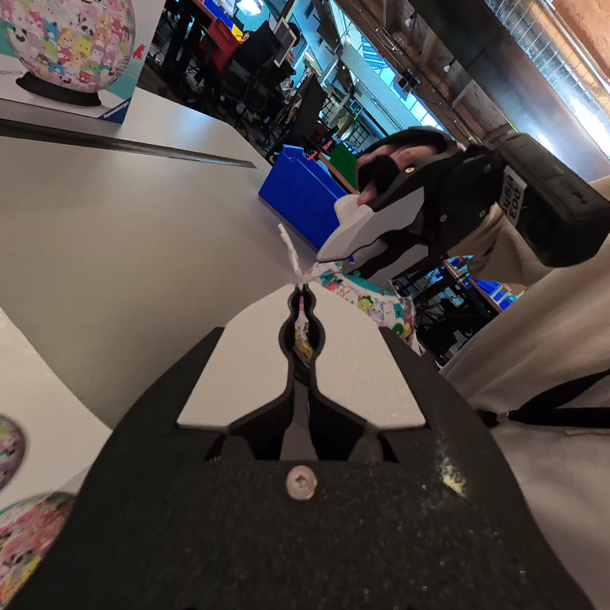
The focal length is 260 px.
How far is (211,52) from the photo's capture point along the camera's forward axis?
2.178 m

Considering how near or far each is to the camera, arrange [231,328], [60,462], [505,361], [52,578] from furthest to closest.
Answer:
[505,361], [60,462], [231,328], [52,578]

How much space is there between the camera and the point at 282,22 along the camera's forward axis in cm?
249.3

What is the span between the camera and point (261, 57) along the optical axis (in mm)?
2464

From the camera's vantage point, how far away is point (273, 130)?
14.522 feet

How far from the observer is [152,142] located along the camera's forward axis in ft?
1.197

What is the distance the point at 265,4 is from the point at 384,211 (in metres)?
7.047

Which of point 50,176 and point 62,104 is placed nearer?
point 50,176

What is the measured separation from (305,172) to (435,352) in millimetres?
3265

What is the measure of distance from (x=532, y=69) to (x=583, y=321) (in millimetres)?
4490

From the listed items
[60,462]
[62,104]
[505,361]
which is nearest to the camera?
[60,462]

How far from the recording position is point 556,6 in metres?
2.703

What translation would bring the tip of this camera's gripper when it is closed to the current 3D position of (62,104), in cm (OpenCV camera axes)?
(-25.5, -20.2, 12.6)

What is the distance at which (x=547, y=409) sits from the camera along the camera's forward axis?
0.848 feet

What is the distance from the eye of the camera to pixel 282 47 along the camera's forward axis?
263.2 centimetres

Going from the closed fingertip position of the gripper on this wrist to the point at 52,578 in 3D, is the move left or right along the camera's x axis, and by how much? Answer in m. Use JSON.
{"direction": "left", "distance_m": 0.039}

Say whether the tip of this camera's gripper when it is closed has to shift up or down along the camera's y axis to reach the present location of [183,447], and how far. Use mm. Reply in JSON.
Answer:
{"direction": "down", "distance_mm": 42}

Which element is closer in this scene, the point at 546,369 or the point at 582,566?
the point at 582,566

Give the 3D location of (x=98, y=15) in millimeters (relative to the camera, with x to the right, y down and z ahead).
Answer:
(-193, -271, 240)

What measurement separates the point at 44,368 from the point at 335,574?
17.2 centimetres

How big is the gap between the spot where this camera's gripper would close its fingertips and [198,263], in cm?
17.3

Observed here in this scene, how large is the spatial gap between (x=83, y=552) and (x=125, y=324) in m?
0.163

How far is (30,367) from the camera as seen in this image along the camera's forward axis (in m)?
0.132

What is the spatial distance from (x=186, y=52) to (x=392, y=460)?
3805 millimetres

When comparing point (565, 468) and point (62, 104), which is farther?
point (62, 104)

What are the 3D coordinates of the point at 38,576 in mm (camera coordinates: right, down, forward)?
(-43, 44, 41)

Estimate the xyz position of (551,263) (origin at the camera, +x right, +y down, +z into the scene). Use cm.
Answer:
(15.4, -2.6, 16.0)
